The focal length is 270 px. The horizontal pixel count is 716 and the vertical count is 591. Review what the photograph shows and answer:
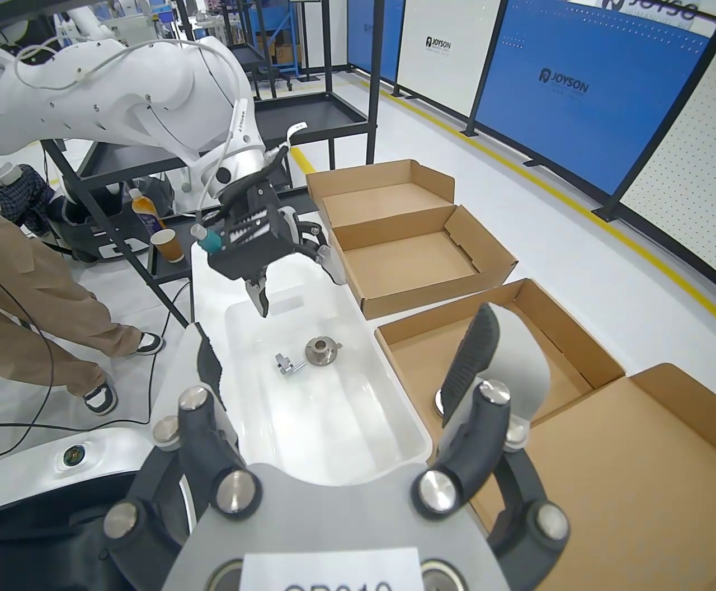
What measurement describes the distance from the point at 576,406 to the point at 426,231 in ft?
1.507

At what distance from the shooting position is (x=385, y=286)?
1.781ft

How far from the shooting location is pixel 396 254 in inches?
24.27

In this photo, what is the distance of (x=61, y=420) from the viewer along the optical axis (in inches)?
36.15

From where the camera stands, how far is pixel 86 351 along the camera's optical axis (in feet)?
3.565

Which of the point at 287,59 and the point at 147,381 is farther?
the point at 287,59

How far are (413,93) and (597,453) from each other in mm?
3547

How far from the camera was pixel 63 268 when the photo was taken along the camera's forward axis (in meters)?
0.771

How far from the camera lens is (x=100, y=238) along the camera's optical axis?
1.340 m

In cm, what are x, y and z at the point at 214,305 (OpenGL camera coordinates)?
(-25.0, -3.1, -50.9)

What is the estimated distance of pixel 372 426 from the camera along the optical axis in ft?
1.272

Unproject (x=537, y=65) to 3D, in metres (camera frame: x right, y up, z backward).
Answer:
(1.357, 1.592, -1.769)

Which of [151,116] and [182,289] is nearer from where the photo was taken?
[151,116]

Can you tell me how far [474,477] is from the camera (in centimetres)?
6.1

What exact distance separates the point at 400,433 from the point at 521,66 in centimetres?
268.3

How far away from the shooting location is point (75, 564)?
45.7cm

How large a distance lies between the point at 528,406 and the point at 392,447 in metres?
0.345

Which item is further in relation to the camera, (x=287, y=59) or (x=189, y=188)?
(x=287, y=59)

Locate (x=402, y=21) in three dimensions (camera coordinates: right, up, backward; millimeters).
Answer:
(580, 2779, -2636)

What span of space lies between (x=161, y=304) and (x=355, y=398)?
1251mm

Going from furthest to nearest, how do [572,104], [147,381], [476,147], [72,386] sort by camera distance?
[476,147]
[572,104]
[147,381]
[72,386]

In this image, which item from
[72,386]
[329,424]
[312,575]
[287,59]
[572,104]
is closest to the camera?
[312,575]

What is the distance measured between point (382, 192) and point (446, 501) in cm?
78.5
